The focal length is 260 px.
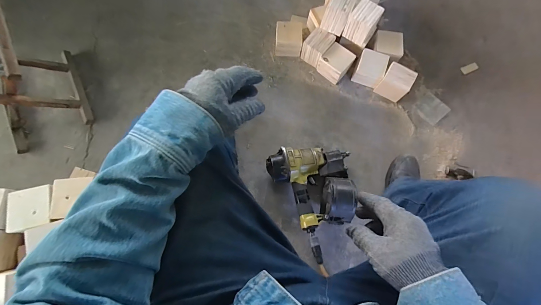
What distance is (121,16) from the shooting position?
120.3 cm

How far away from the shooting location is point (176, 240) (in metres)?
0.339

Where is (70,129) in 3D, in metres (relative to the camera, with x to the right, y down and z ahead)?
(-0.766, -0.087, 0.996)

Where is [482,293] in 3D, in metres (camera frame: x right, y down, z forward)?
(0.269, 0.178, 0.330)

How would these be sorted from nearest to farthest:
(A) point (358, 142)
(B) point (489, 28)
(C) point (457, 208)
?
(C) point (457, 208) < (A) point (358, 142) < (B) point (489, 28)

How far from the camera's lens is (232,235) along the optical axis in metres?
0.374

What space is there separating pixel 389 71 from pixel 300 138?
0.385 metres

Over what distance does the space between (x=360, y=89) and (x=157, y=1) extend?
99.8 cm

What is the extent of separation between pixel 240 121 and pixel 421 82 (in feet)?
3.051

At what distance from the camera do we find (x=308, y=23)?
3.407 ft

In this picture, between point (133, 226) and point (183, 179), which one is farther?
point (183, 179)

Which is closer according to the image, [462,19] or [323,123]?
[323,123]

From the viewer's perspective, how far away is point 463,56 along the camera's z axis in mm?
1025

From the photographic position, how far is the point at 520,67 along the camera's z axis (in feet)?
3.169

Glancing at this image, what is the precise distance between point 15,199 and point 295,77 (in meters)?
0.906

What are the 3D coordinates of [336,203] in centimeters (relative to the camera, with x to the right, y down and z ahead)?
(18.8, 14.5, 73.6)

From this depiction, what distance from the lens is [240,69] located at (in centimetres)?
35.4

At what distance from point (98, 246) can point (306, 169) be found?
2.033 feet

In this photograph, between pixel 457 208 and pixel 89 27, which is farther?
pixel 89 27

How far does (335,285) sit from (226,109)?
0.979 ft

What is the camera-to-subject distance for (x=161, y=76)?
3.302 feet

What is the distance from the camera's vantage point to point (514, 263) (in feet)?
1.093

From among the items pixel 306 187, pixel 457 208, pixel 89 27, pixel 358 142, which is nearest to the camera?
pixel 457 208
